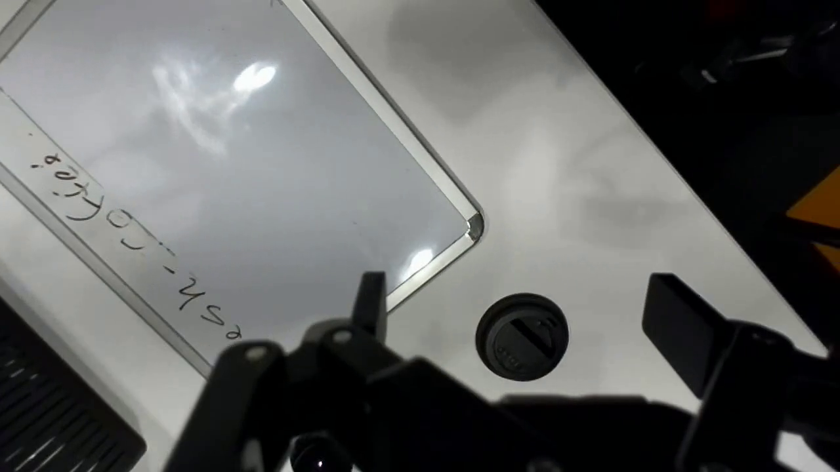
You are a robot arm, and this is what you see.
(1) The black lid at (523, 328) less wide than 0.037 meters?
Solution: no
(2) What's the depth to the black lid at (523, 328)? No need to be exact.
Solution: 42 centimeters
